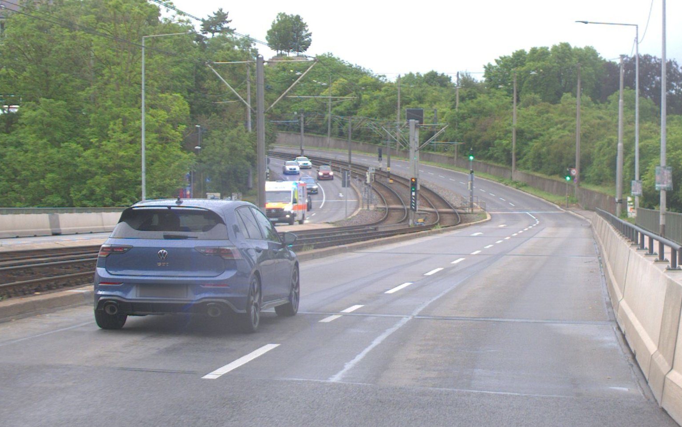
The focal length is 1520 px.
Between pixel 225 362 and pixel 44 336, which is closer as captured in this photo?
pixel 225 362

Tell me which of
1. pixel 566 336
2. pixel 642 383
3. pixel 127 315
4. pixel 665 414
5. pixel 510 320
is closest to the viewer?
pixel 665 414

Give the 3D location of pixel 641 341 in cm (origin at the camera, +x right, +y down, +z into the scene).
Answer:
(311, 132, 1576)

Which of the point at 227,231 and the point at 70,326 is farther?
the point at 70,326

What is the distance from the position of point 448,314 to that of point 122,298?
5455 millimetres

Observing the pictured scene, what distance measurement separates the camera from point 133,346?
14.7 meters

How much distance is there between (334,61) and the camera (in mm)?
51567

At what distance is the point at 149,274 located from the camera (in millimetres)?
15303

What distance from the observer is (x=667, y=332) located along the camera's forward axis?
13113 millimetres

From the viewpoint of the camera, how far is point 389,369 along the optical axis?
13321 mm

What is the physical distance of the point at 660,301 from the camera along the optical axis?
1470 cm

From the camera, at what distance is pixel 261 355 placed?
556 inches

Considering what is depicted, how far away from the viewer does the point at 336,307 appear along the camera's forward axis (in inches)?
798

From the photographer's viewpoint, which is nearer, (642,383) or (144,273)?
(642,383)

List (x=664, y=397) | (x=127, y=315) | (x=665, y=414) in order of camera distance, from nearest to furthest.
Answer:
(x=665, y=414)
(x=664, y=397)
(x=127, y=315)

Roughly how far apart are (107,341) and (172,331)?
128 centimetres

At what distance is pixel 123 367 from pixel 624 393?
418 centimetres

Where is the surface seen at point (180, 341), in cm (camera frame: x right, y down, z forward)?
(-161, 128, 1526)

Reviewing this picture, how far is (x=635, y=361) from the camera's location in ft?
47.1

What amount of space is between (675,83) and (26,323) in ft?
123

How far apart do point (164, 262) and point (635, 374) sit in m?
4.83

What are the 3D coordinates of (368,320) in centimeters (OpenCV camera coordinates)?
(33, 128, 1837)

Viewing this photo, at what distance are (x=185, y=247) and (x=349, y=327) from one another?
262 centimetres
